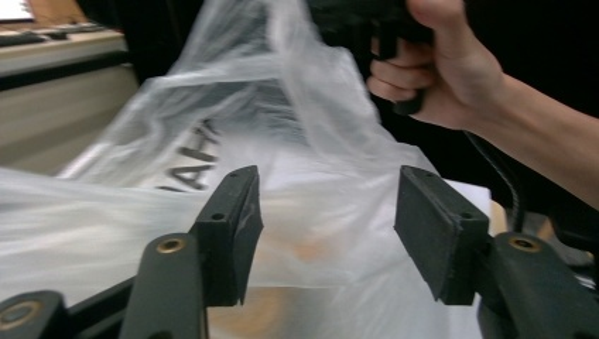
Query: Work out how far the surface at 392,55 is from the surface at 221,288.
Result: ~189 millimetres.
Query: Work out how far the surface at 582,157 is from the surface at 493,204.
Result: ~255 millimetres.
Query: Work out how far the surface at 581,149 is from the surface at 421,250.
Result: ~270 millimetres.
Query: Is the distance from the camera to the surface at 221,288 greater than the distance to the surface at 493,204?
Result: No.
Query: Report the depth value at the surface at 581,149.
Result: ~259 millimetres.
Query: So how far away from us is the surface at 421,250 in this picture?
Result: ~88 millimetres.
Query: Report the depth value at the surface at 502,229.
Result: ~443 millimetres.
